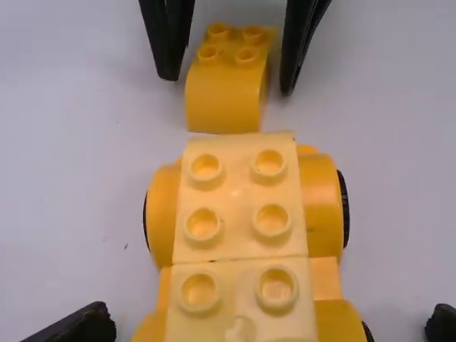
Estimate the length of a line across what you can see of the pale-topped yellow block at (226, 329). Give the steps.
True size ≈ 2.9 cm
Opposite edges: (166, 329), (316, 329)
Apparent size = 316 - 166 = 150 px
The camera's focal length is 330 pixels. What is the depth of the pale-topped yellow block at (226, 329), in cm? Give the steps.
Distance from the camera = focal length · true size / apparent size = 330 · 2.9 / 150 = 6.4 cm
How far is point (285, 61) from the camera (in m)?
0.134
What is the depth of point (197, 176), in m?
0.080
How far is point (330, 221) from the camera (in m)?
0.085
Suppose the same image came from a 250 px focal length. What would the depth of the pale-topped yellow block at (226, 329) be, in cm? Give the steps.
Distance from the camera = focal length · true size / apparent size = 250 · 2.9 / 150 = 4.8 cm
